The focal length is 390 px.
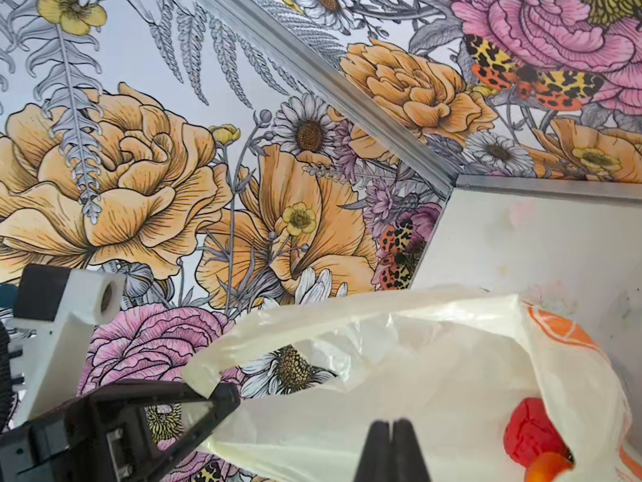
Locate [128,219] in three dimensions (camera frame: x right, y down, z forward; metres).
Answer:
(-0.277, -0.033, 0.639)

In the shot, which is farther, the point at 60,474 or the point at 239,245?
the point at 239,245

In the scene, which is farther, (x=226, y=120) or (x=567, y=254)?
(x=226, y=120)

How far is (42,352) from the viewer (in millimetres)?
264

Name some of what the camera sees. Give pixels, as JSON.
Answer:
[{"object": "red strawberry", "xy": [529, 432]}]

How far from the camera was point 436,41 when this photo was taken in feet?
1.466

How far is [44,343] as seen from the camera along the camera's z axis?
26.6cm

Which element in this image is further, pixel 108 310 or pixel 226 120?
pixel 226 120

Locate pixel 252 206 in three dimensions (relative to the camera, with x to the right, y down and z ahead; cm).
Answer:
(-11.1, -5.6, 70.0)

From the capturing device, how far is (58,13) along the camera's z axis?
569 millimetres

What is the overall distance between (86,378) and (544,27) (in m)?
0.744

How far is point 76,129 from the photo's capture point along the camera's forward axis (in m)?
0.598

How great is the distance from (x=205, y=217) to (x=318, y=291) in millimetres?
243

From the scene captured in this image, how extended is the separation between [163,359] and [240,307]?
0.444 feet

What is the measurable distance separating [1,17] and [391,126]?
1.856 feet

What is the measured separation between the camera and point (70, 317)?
269 mm

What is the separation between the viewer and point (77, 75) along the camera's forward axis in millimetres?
587

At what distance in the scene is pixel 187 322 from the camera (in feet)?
2.279
